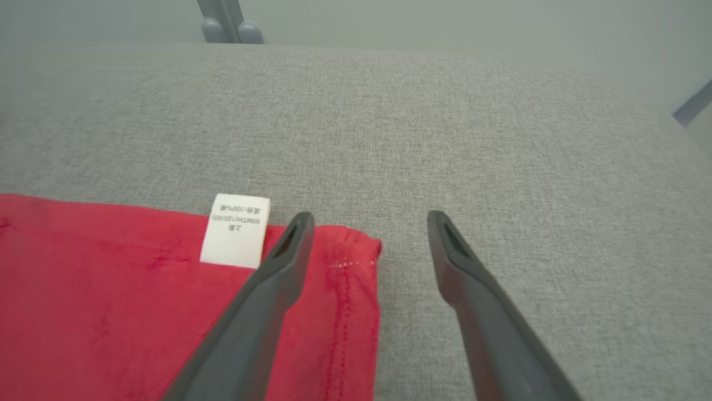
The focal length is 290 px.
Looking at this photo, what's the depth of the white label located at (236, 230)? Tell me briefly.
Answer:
It's 5.2 inches away.
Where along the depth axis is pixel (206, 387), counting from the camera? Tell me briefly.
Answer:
Approximately 2.1 inches.
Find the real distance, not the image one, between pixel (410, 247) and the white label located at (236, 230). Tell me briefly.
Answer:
Roughly 3.3 inches.
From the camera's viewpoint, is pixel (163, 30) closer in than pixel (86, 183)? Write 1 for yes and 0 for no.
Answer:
0
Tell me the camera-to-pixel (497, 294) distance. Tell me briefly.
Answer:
Close to 2.8 inches.
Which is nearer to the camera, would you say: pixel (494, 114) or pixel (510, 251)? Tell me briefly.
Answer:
The closer one is pixel (510, 251).
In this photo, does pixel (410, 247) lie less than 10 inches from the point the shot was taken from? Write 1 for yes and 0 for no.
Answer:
1
